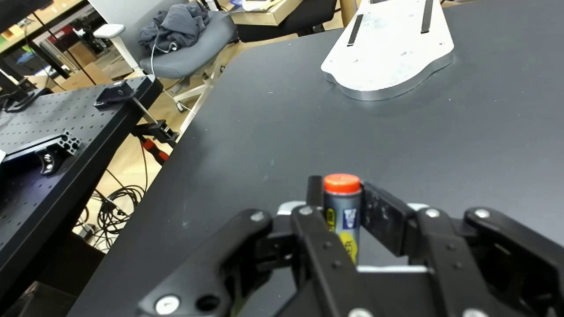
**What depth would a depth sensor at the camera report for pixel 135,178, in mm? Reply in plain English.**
Looks like 1795 millimeters.

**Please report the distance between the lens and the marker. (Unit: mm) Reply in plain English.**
The marker sits about 126 millimeters away.

